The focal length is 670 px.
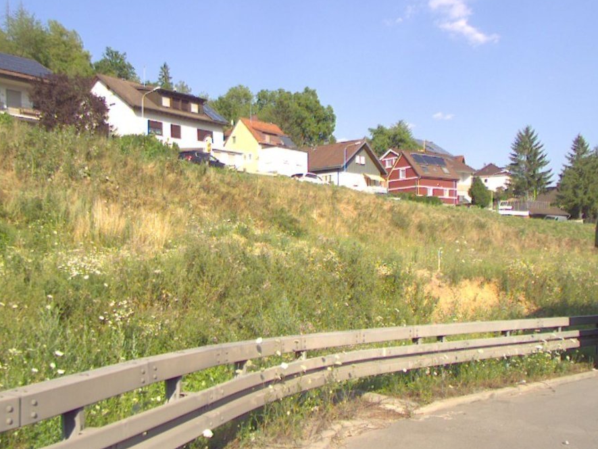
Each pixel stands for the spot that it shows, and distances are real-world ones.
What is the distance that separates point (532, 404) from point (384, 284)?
286 inches

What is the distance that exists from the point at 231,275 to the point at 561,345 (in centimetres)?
584

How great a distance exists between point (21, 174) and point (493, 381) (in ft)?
65.3

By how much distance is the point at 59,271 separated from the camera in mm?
9618

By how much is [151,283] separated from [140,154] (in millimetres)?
23081

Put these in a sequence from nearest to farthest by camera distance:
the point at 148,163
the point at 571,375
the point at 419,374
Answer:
the point at 419,374, the point at 571,375, the point at 148,163

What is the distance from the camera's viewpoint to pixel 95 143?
29.9m

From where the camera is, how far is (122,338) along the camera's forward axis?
29.1 ft

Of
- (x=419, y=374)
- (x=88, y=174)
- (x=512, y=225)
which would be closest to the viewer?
(x=419, y=374)

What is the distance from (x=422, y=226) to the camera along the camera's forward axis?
5323 cm

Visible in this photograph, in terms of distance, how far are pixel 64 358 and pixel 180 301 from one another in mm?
2933

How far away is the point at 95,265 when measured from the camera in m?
10.6

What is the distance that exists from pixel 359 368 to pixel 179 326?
3467mm

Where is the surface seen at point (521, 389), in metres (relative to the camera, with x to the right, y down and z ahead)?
(3.12, 2.27, 9.78)

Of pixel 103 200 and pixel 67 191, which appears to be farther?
pixel 103 200

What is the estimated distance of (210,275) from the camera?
11175 mm

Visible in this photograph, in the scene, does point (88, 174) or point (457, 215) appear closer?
point (88, 174)

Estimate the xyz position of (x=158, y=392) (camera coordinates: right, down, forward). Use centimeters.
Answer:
(-183, 210, 846)

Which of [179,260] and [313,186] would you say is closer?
[179,260]

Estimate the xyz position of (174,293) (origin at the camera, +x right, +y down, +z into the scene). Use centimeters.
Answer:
(-211, 111, 1110)

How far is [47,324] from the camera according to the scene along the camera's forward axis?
7127 millimetres

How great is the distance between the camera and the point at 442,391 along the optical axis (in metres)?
9.00

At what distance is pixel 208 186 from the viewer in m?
35.1
